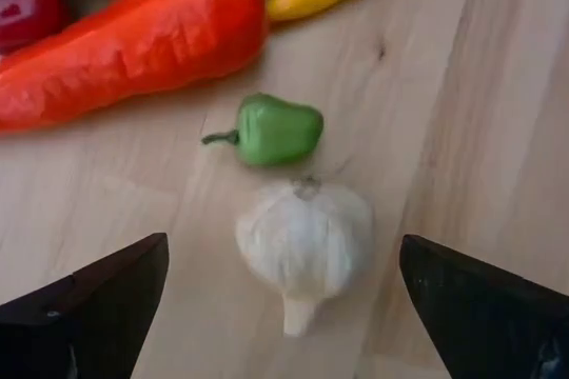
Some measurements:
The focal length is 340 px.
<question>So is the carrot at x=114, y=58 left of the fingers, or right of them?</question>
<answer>left</answer>
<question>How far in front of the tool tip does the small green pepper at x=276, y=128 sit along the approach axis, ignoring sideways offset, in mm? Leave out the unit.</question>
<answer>25</answer>
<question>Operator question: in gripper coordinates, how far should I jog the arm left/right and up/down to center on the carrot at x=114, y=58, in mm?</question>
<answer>57 left; 59 up</answer>
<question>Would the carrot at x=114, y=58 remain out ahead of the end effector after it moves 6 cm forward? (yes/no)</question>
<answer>No</answer>
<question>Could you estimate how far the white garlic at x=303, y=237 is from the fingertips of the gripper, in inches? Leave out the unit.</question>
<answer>0.3</answer>
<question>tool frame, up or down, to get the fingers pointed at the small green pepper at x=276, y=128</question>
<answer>up</answer>
